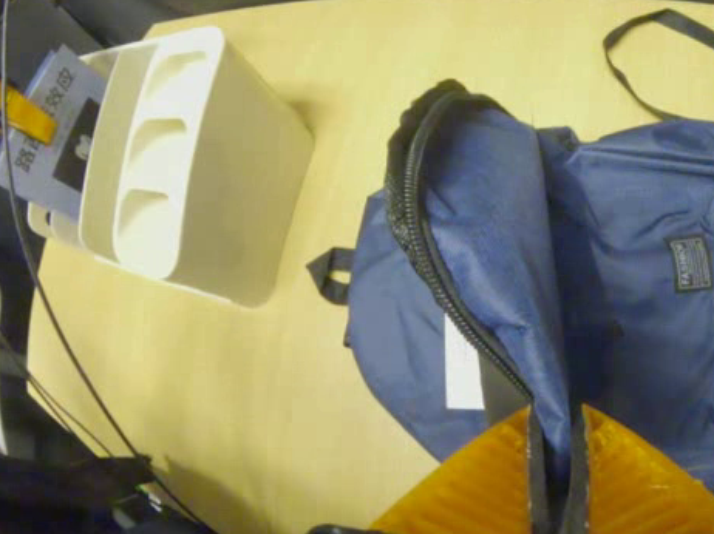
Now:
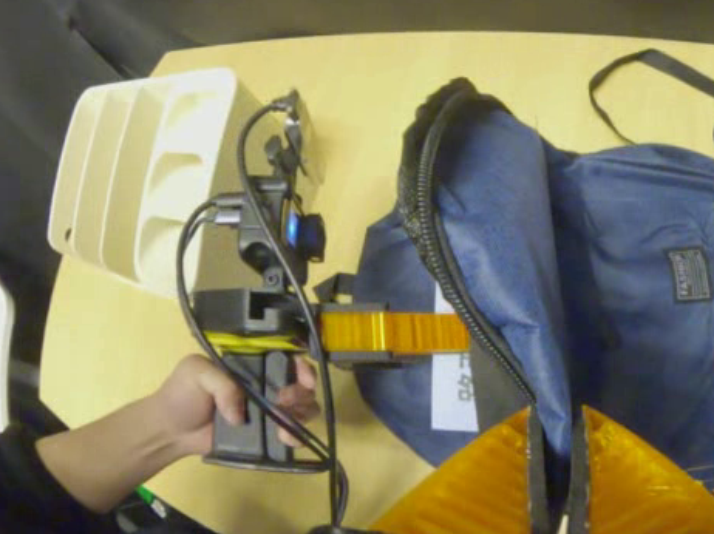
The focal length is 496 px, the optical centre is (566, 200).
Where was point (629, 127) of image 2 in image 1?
[647, 89]
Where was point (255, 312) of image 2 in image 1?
moved
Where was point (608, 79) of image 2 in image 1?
[623, 39]
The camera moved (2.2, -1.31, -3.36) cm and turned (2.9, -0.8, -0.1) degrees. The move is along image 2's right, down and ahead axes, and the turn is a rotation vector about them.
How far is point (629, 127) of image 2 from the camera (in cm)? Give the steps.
Match in image 1: (647, 89)
Lens distortion: too large to triangulate
Estimated depth ~ 54.4 cm
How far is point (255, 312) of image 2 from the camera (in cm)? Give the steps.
Match in image 1: it moved, so can't triangulate
Estimated depth ~ 23.4 cm
